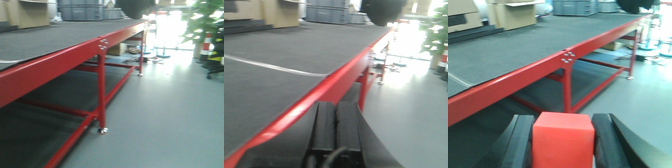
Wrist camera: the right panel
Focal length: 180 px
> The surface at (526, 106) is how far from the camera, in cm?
The depth is 179.2 centimetres.
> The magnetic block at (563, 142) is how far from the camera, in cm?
The depth is 10.3 centimetres.
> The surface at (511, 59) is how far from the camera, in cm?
The depth is 106.0 centimetres.
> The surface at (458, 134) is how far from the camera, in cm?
The depth is 162.1 centimetres.
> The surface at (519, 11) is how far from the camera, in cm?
The depth is 171.5 centimetres.
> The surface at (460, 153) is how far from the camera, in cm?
The depth is 144.5 centimetres.
